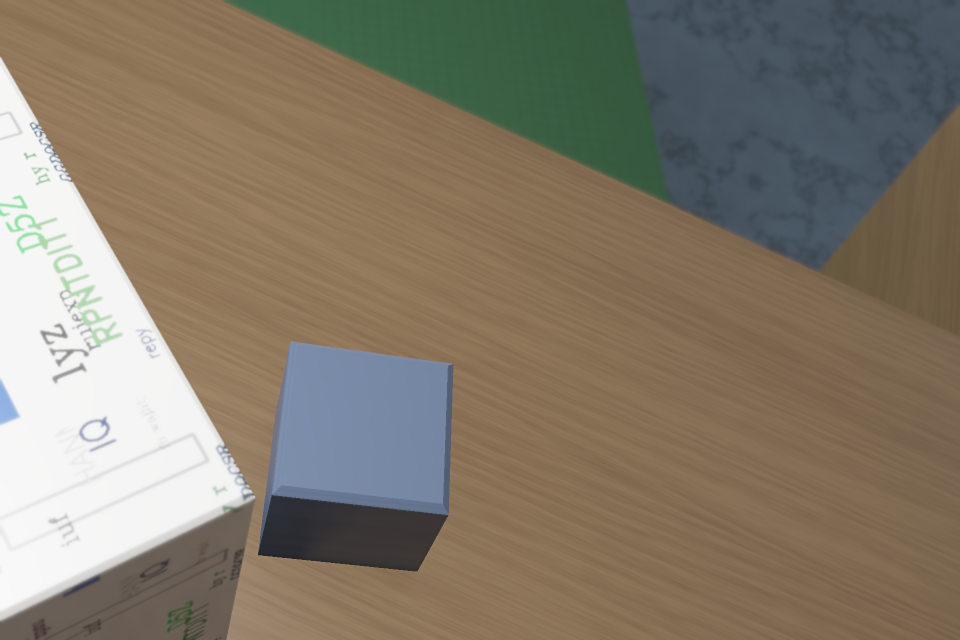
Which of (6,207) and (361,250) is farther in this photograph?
(361,250)

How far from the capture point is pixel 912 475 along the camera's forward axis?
266 mm

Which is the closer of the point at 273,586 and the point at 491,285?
the point at 273,586

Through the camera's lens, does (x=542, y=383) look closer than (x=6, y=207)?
No

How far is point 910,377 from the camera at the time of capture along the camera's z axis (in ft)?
0.924

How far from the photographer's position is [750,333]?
0.277 m

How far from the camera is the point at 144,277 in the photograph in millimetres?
246

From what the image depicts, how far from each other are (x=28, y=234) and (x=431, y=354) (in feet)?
0.362

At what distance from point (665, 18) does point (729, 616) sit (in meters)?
2.163

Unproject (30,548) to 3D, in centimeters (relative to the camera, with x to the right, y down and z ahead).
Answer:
(-5.1, 2.6, 13.4)

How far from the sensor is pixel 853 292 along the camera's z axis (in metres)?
0.292

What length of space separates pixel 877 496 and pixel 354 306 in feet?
0.403

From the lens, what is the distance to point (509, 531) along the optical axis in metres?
0.235

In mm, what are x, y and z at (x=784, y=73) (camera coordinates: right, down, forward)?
(588, -476, 2277)

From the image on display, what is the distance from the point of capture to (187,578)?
0.155 m

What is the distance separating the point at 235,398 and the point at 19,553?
0.338 ft

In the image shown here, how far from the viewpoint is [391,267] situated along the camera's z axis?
26.2 centimetres
